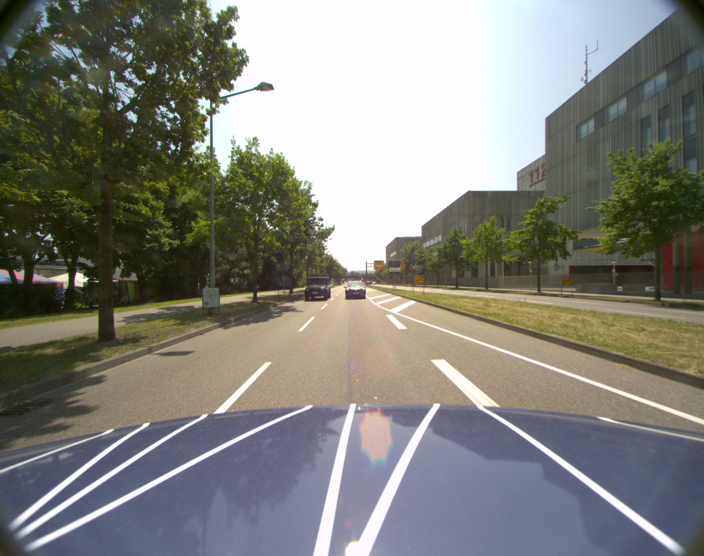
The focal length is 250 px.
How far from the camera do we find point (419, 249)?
2903 inches

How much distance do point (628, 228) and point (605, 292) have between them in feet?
42.2

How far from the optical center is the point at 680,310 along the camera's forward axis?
42.9 feet

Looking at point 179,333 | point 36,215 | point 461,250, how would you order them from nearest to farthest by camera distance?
point 179,333 → point 36,215 → point 461,250

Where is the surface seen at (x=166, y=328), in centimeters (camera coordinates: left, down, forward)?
(650, 167, 860)

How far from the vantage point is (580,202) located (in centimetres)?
2860

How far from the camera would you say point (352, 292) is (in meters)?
20.2

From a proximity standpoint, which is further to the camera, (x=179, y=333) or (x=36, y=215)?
(x=36, y=215)

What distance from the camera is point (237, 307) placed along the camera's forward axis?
14556 millimetres

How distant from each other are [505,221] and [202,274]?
5930cm

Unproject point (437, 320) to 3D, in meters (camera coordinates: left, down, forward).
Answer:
(-3.27, 1.56, 9.66)

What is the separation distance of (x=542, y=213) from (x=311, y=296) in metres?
24.6

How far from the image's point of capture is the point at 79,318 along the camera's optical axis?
34.8ft

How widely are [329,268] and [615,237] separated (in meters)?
54.3

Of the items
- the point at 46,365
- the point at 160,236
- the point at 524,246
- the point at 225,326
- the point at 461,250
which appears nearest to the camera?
the point at 46,365

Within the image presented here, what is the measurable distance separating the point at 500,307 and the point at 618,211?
41.4 ft

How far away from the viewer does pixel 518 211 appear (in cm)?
5539

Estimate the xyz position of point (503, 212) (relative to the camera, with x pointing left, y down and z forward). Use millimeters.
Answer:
(-33500, -15133, 55280)

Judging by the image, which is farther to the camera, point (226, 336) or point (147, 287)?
point (147, 287)

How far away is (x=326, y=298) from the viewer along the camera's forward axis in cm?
1951

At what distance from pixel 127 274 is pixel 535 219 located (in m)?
60.2

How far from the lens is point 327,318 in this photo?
11114 millimetres

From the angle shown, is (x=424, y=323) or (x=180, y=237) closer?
(x=424, y=323)
